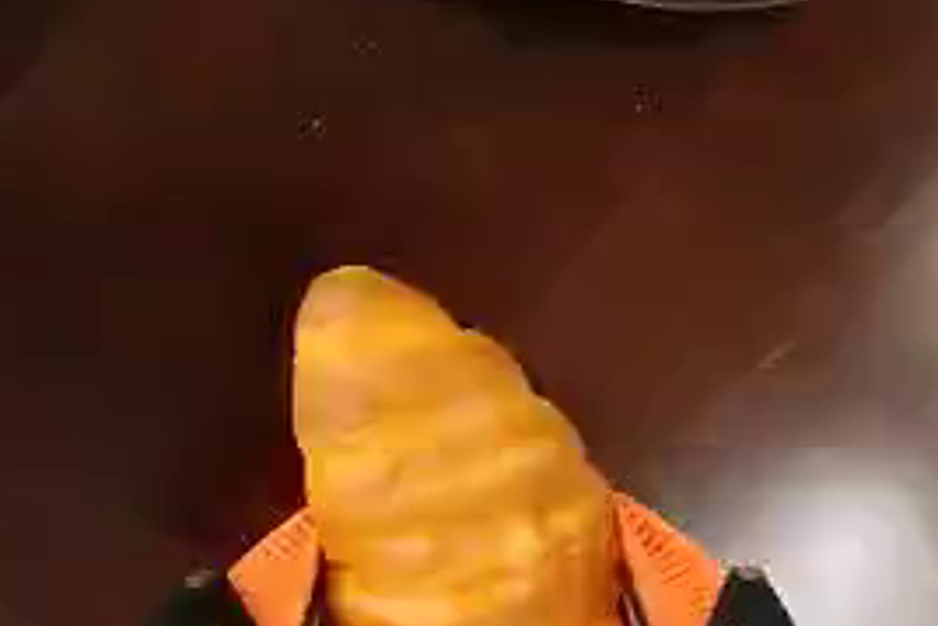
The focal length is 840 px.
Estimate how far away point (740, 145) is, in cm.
20.2
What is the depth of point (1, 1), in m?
0.169
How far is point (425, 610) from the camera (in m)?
0.160
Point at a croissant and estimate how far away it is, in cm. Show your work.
Pixel: (456, 501)
Edge pixels: (327, 587), (609, 536)
Size in pixels = sqrt((609 - 327)^2 + (587 - 536)^2) = 287 px
Physical size ≈ 5.7 cm
Distance = focal length * physical size / size in pixels = 840 * 5.7 / 287 = 16.7 cm
